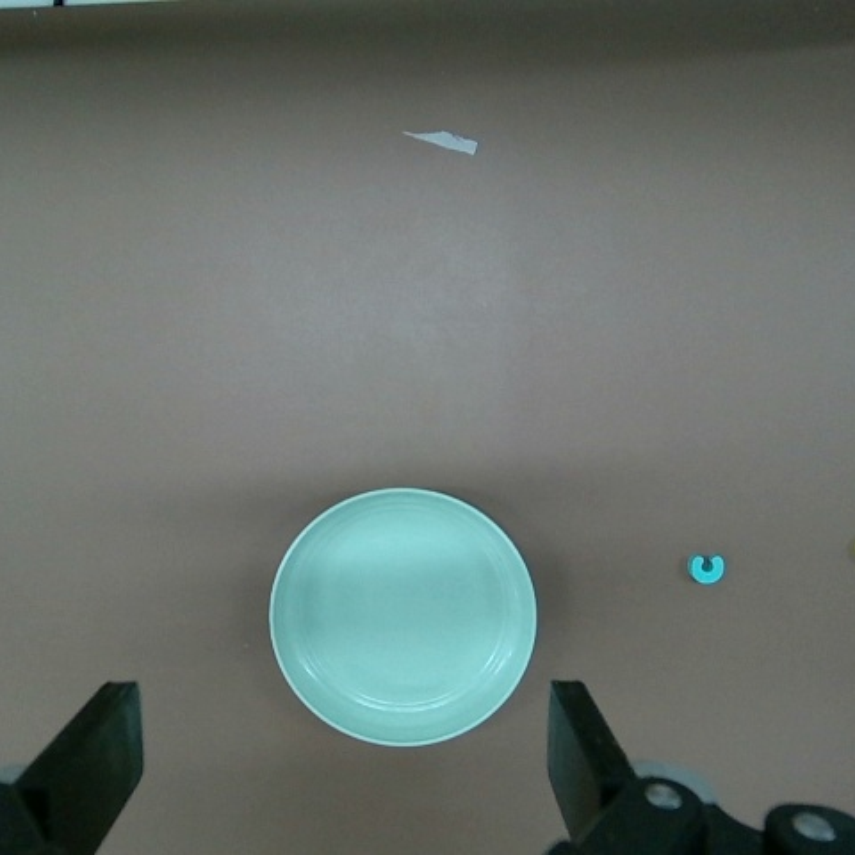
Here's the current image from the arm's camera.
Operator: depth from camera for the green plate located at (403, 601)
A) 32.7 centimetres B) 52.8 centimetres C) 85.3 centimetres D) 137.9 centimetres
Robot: B
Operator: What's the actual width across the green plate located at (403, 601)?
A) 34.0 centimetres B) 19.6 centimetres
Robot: B
